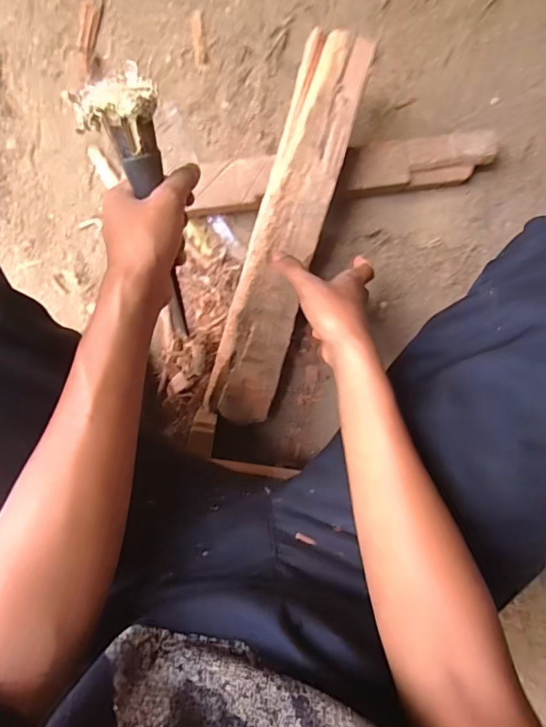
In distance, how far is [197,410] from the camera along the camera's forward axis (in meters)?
0.569

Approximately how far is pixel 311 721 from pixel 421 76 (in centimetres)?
68.2

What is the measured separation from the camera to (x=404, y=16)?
59.2 centimetres

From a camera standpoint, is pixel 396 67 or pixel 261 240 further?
pixel 396 67

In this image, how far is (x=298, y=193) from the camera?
49.5cm

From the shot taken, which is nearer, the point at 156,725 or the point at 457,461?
the point at 156,725

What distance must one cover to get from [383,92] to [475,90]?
0.422 ft

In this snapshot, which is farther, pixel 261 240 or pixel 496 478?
pixel 261 240

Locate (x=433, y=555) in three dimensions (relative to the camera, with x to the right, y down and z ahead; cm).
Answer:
(10.3, 12.3, 30.1)

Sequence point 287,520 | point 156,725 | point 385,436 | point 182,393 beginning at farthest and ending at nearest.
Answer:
1. point 182,393
2. point 287,520
3. point 385,436
4. point 156,725

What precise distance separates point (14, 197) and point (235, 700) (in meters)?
0.608

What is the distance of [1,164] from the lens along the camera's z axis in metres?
0.598

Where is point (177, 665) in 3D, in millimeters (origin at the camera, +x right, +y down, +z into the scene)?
(-53, 167, 259)

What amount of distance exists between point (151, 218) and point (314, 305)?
0.502 feet

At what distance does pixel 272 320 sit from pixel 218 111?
0.906ft

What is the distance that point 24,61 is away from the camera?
0.576 meters

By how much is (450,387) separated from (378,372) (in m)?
0.084

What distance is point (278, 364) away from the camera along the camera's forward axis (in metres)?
0.544

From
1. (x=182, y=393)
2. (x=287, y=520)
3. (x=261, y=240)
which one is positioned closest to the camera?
(x=287, y=520)

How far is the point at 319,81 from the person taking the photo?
1.563ft

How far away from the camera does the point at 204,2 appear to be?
568mm

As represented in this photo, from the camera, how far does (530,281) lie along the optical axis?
1.313ft

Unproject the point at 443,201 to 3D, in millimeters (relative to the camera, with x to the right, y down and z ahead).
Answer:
(223, -212, 613)
